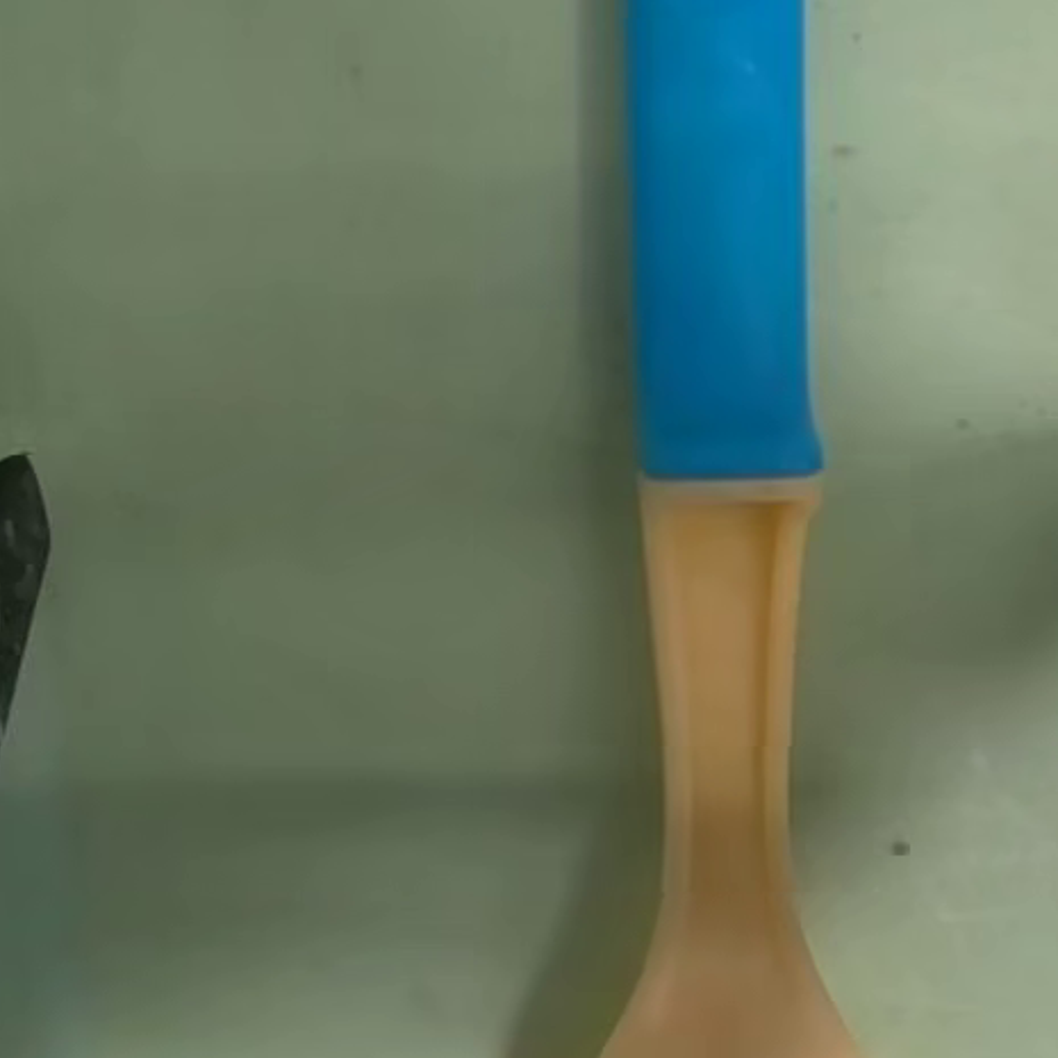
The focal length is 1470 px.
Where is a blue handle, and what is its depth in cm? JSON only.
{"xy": [731, 212], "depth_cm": 12.2}
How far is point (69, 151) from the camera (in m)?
0.131
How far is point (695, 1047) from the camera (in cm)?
13.8
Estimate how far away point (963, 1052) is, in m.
0.145
